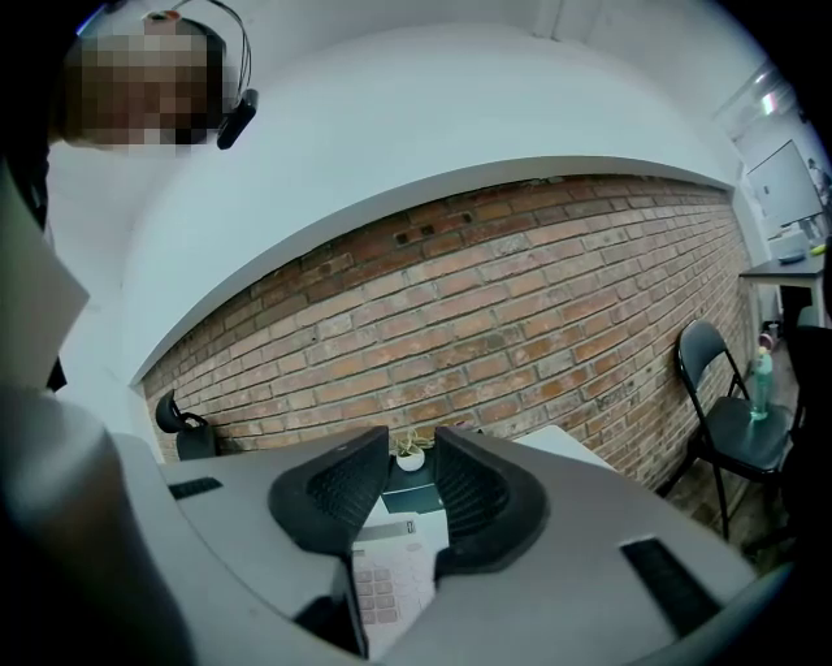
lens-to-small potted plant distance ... 376 mm
